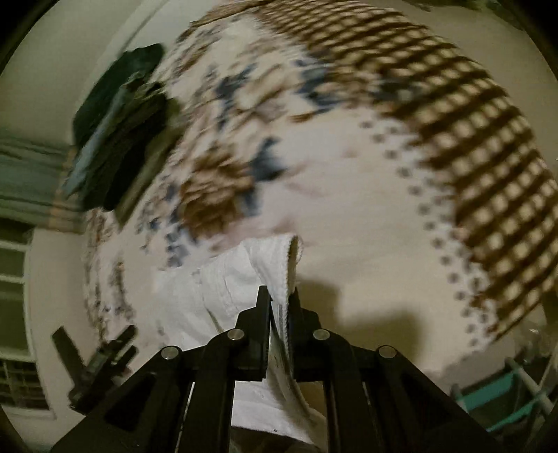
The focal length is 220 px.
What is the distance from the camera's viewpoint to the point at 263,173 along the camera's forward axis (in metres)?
0.250

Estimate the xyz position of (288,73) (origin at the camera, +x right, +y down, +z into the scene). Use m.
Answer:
(0.016, -0.242, 0.251)

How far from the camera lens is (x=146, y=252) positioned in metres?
0.406

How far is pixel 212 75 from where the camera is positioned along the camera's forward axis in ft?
1.220

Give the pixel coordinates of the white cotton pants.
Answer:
(244, 275)

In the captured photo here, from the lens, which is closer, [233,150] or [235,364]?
[235,364]

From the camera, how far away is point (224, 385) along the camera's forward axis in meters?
0.053

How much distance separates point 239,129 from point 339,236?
21.1 centimetres

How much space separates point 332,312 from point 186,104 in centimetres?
52.3

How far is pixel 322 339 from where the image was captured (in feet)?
0.246

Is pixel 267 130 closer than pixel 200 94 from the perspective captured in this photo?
Yes

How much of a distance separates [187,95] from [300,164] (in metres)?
0.420

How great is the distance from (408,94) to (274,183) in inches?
7.61

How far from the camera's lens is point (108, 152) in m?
0.323

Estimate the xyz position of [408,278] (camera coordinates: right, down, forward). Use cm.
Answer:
(12.4, 4.1, 17.2)

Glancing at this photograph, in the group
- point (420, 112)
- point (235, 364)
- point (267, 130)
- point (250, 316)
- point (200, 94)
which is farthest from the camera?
point (200, 94)

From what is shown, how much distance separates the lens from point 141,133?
35.1 cm

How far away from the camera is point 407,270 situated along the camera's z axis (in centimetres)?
17.3
